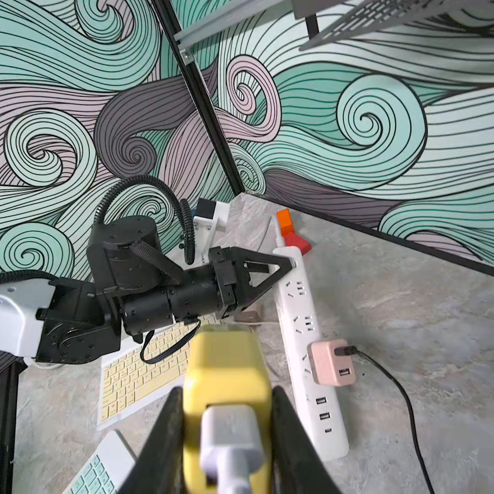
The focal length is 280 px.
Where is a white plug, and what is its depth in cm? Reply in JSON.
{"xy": [229, 436], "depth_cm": 6.9}
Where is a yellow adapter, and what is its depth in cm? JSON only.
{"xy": [224, 359], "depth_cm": 8.8}
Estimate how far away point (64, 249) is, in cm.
68.4
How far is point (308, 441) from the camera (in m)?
0.07
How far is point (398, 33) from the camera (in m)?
0.34
